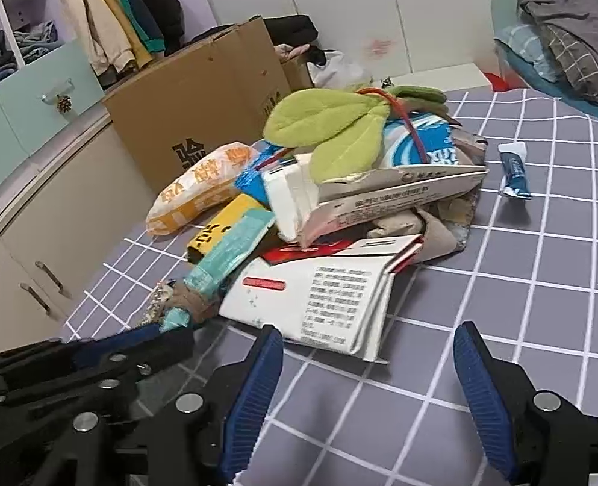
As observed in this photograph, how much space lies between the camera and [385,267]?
0.492ft

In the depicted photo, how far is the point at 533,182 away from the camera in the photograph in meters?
0.22

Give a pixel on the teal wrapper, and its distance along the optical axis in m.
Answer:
[233,251], 0.218 m

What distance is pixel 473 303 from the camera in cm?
17.2

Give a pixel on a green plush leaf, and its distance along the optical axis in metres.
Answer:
(330,124), 0.195 metres

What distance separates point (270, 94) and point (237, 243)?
0.89 meters

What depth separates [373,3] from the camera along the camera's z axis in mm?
1218

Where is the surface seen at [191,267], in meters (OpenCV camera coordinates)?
(-0.089, 0.020, 0.298)

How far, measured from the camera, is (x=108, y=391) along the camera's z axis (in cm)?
11.3

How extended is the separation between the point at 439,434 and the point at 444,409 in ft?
0.04

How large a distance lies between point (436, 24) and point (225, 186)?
52.51 inches

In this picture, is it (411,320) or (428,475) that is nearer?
(428,475)

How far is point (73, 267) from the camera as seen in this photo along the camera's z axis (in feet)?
2.76

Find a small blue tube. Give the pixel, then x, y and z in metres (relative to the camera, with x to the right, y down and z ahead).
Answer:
[514,173], at (0.135, -0.045, 0.203)

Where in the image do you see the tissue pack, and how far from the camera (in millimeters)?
(317, 298), 165 millimeters

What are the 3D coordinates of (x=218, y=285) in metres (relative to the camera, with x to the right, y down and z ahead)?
(-0.048, 0.025, 0.216)

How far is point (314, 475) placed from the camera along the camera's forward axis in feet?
0.46

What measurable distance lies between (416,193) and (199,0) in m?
1.54

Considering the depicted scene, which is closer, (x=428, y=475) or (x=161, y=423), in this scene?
(x=161, y=423)

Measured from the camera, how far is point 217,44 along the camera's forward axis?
78.2 centimetres

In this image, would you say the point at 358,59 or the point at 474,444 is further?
the point at 358,59
